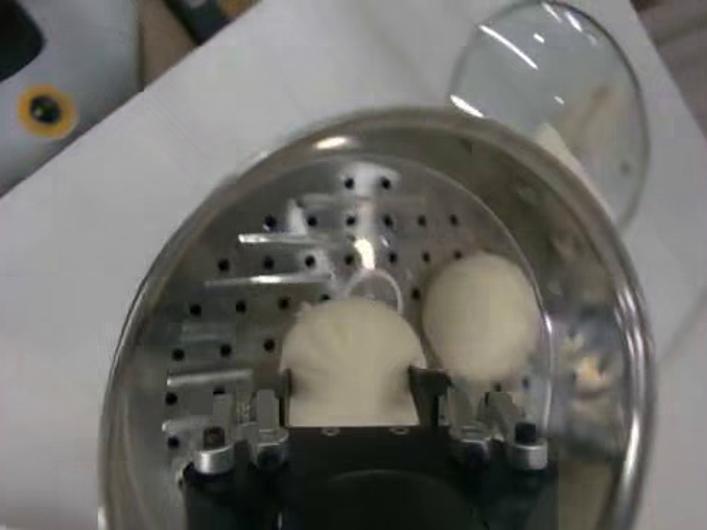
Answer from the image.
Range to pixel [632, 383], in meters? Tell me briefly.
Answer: Relative to the camera, pixel [632, 383] sits at a depth of 0.285 m.
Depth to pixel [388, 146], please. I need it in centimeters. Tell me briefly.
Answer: The camera sees pixel [388, 146] at a depth of 27.4 cm.
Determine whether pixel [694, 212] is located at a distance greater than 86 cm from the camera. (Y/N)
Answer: N
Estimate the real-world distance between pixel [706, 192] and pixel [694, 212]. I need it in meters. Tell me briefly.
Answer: The Euclidean distance from pixel [706, 192] to pixel [694, 212] measures 0.037 m.
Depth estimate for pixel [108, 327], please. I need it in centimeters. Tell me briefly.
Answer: The camera is separated from pixel [108, 327] by 36.2 cm.
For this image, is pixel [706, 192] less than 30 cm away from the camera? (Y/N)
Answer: N
